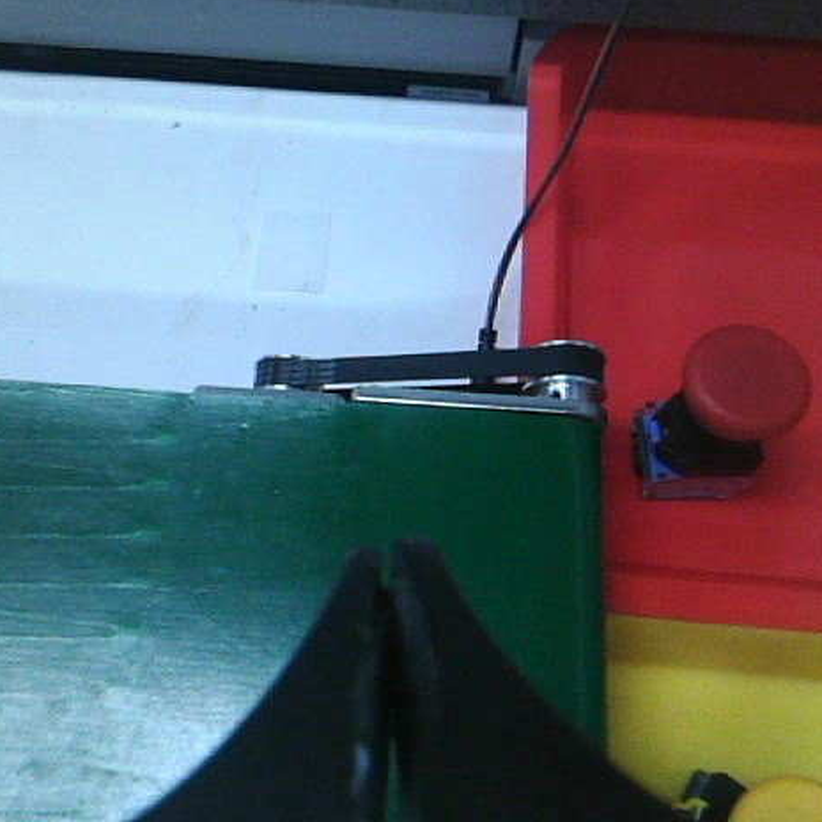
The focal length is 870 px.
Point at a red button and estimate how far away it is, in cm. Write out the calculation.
Position in the image: (748, 387)
Opposite edges: (682, 382), (810, 382)
Size in the image = 810 - 682 = 128 px
Real size ≈ 3.7 cm
Depth = focal length × real size / size in the image = 870 × 3.7 / 128 = 25.1 cm
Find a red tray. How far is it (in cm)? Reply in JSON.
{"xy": [764, 183], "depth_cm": 38.8}
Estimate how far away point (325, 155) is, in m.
0.399
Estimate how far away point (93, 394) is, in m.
0.271
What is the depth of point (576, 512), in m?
0.255
